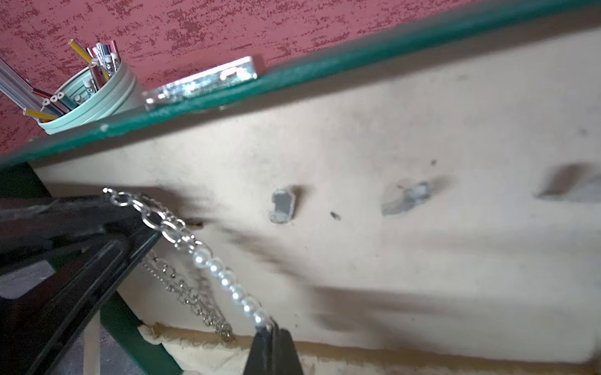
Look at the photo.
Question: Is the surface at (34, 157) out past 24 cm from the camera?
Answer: no

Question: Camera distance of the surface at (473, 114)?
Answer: about 7.8 cm

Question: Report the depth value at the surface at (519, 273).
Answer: about 10.2 cm

